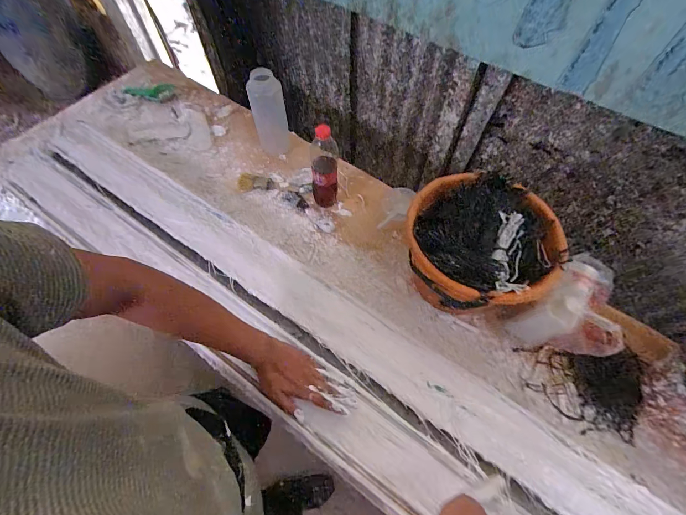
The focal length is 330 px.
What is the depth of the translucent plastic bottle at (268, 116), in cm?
87.1
